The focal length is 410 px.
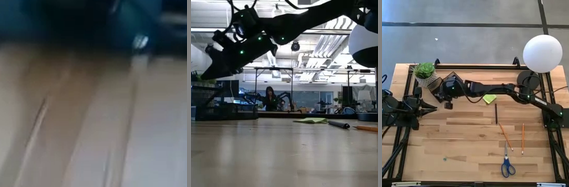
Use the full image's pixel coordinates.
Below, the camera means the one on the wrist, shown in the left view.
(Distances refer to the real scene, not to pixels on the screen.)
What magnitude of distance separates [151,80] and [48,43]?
0.072 m

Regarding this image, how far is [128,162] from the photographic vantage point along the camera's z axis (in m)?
0.247

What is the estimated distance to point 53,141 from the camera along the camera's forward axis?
0.262m

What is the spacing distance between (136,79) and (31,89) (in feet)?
0.225

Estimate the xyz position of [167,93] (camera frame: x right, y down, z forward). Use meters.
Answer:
(0.051, -0.001, 0.284)

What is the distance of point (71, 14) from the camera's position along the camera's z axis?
30.2 centimetres

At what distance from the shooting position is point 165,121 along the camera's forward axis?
0.874ft

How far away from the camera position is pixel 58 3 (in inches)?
11.85

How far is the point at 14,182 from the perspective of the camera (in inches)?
9.62

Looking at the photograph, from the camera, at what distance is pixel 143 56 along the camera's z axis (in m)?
0.288

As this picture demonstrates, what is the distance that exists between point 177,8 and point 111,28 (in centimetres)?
6.5

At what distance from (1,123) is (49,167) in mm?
44

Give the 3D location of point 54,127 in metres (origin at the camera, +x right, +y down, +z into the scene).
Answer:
(-0.022, 0.021, 0.269)

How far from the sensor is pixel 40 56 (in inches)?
12.28

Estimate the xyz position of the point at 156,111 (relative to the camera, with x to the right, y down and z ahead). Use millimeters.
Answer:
(41, 12, 273)

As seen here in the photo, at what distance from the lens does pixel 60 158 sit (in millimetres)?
253
